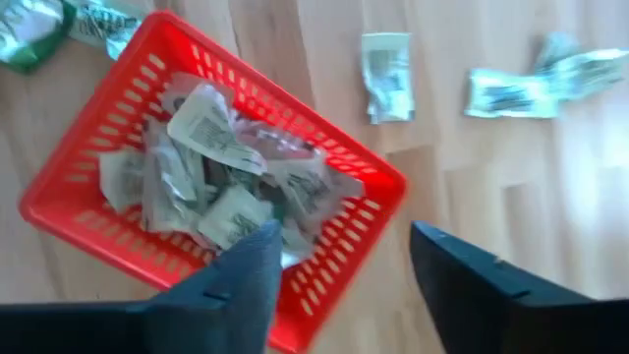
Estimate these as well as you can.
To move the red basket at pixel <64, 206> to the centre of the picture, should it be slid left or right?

Right

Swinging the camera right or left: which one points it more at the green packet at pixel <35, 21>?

Left

